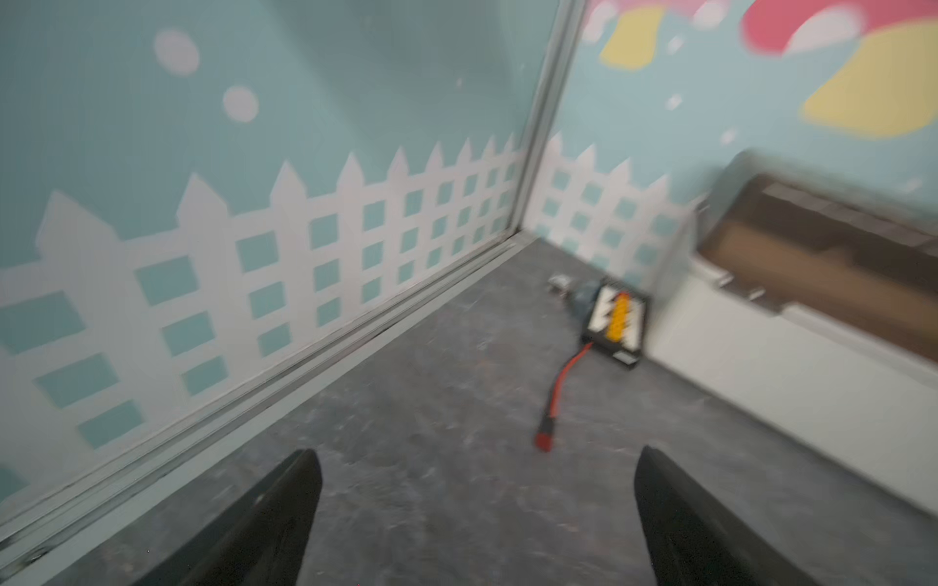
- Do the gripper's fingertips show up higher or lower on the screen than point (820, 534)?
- The gripper's fingertips are higher in the photo.
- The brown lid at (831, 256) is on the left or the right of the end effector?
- Going by the photo, right.
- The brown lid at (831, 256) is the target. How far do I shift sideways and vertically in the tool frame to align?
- Move the gripper 31.1 cm to the right and 2.0 cm down.
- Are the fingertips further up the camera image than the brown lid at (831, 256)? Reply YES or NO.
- NO.
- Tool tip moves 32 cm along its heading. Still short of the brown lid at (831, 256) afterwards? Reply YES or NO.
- NO
